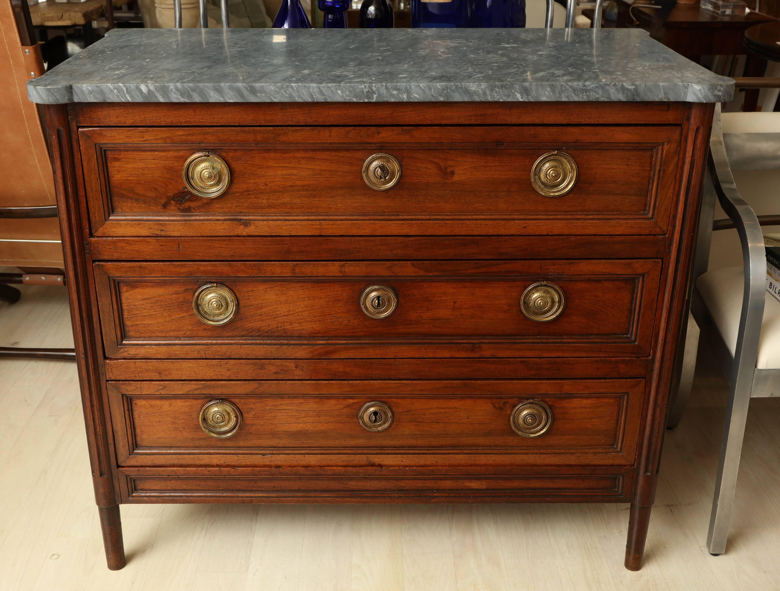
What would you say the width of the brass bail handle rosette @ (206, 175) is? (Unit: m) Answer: 0.083
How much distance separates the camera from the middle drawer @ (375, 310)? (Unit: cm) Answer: 197.7
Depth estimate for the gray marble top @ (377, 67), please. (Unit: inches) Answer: 75.4
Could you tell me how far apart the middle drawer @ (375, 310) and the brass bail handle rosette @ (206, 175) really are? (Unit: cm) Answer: 38.1
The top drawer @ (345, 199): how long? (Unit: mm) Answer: 994
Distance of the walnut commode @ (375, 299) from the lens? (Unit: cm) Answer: 196.6
